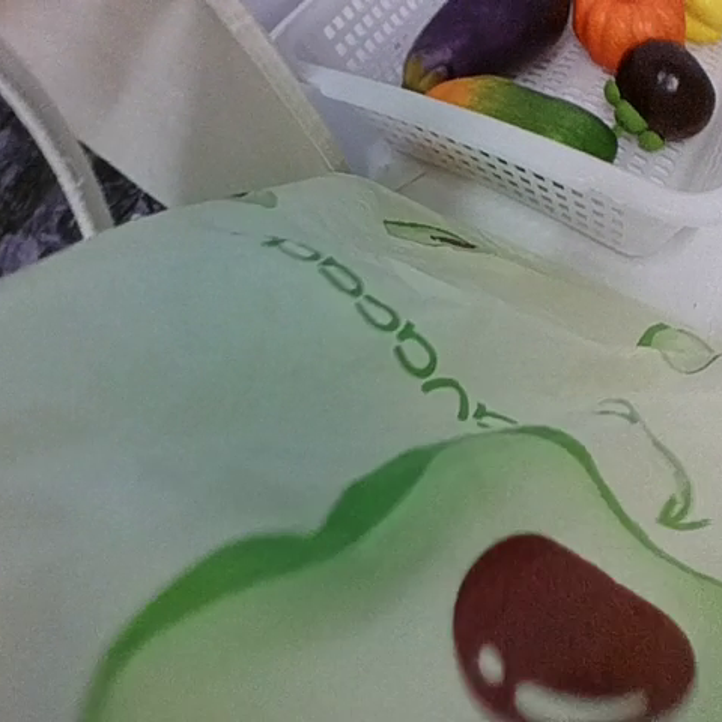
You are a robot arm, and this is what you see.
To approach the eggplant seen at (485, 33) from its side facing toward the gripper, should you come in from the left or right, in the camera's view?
left
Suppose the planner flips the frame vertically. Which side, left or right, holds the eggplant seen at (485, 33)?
right
